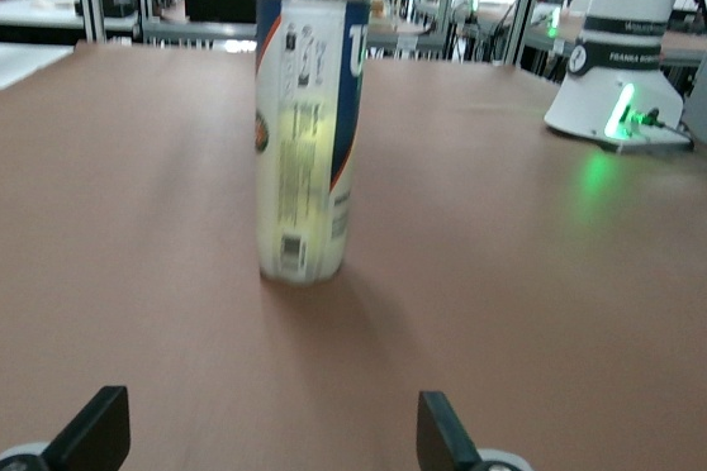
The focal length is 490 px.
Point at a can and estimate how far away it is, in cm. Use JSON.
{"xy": [311, 31], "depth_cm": 29.8}
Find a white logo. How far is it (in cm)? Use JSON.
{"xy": [359, 31], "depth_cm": 30.7}
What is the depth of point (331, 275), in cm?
40.4
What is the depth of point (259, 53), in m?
0.32
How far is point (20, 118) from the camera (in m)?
0.72
